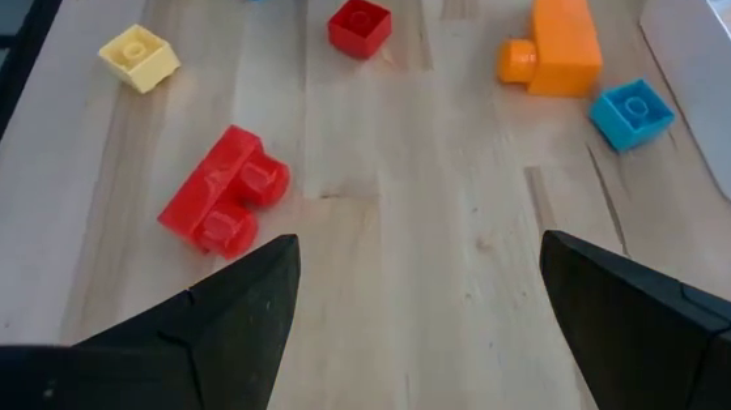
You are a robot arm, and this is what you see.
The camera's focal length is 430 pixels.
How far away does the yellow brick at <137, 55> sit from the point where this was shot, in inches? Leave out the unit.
10.4
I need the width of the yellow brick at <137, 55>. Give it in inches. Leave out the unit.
1.4
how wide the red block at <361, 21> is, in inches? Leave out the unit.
1.4
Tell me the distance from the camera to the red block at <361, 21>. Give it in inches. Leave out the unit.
11.3
